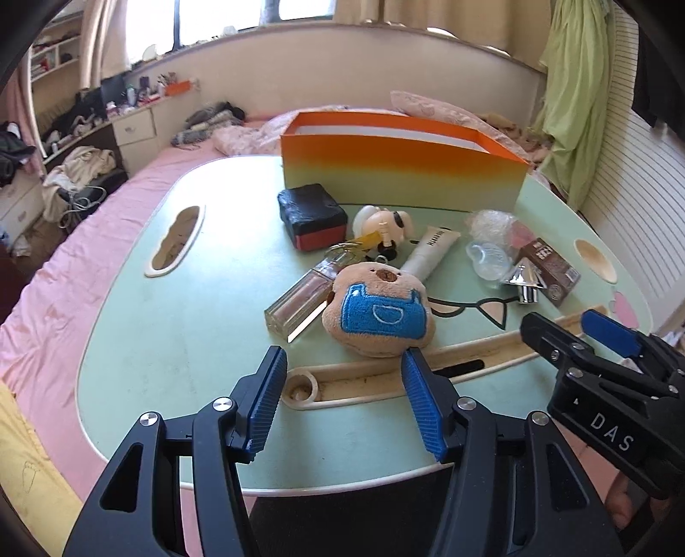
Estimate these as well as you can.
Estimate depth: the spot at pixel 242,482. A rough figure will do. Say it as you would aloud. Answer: Three inches.
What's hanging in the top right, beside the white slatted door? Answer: It's a light green piece of fabric, like a curtain.
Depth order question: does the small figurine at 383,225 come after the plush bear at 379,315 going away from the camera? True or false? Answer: True.
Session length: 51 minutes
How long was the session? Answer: The session was 51 minutes long.
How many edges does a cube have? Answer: Twelve edges.
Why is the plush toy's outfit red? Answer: It isn't; the outfit is blue.
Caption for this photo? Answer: A gripper reaches toward a small table of trinkets set up on a pink bed.
